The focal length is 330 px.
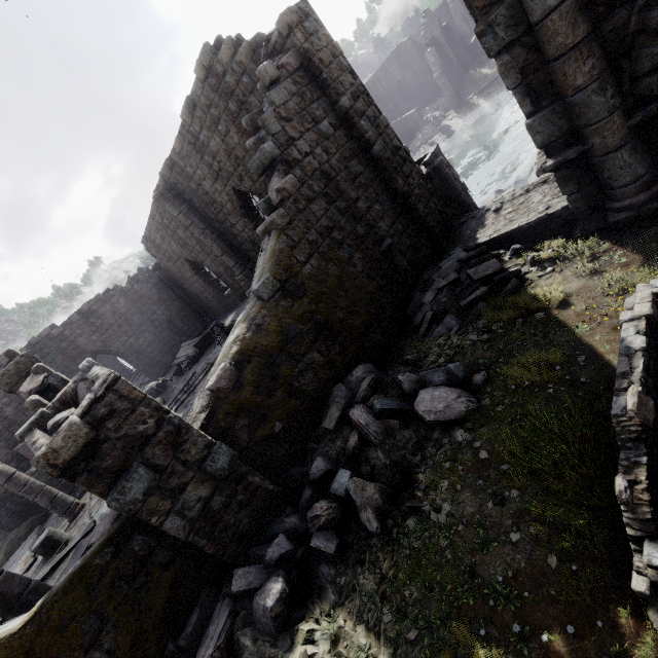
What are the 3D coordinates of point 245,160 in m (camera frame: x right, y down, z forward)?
(-3.06, -6.14, 12.01)

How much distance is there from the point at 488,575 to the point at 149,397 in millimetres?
4846

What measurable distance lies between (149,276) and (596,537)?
28592 mm

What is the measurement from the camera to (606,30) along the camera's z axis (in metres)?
5.16

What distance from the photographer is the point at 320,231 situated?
7945 mm

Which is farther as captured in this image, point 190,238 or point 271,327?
point 190,238

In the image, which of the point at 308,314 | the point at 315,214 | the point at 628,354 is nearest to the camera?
the point at 628,354

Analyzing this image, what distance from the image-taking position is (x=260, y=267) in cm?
726

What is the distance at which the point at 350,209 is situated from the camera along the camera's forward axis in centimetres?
867

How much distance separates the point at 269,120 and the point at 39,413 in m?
7.22

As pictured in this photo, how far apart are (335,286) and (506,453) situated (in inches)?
197

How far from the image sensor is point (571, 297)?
6.00 metres

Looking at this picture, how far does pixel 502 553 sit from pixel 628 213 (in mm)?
6705

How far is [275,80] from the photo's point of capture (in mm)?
7809

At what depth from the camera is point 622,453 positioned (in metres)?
2.85

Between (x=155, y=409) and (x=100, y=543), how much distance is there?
192cm

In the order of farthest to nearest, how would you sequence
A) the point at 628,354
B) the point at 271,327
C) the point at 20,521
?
the point at 20,521
the point at 271,327
the point at 628,354

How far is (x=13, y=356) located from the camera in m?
6.86

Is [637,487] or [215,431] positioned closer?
[637,487]

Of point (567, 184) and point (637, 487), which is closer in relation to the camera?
point (637, 487)

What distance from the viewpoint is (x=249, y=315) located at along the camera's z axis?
6742mm

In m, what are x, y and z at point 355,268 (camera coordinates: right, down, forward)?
(0.67, -1.54, 8.40)

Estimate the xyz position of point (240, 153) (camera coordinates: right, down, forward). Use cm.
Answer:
(-321, -633, 1188)
